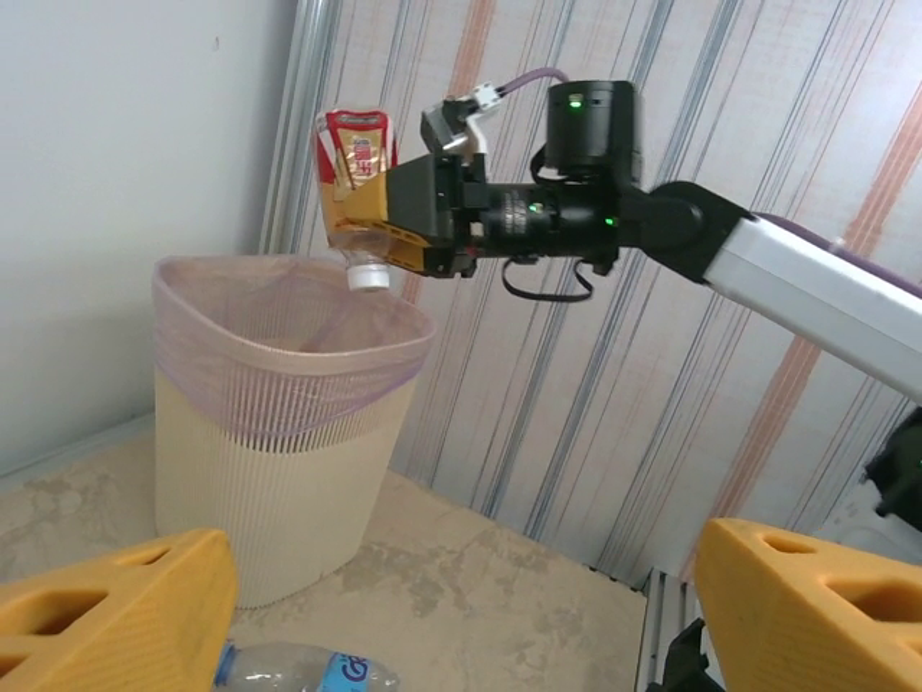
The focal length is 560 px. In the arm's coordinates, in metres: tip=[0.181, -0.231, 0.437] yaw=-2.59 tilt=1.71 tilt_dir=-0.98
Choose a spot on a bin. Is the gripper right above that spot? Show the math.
Bin: at (285, 375)
Where the gripper would land: below the image
Error right in the image ≈ -0.111 m
Error up in the image ≈ 0.344 m
Image right, in the arm's axes = (cos(yaw), sin(yaw)) = (cos(-2.59), sin(-2.59)) = (-0.852, -0.524)
Image up, in the arm's axes = (-sin(yaw), cos(yaw)) = (0.524, -0.852)
Move = error right * image right + error up * image up = -0.111 * (-0.852, -0.524) + 0.344 * (0.524, -0.852) = (0.275, -0.235) m
Goal = tip + move = (0.181, -0.231) + (0.275, -0.235) = (0.456, -0.466) m
Length of the move = sqrt(0.275^2 + (-0.235)^2) = 0.362 m
Lined up (within 0.02 m)? 0.362 >= 0.02, so no
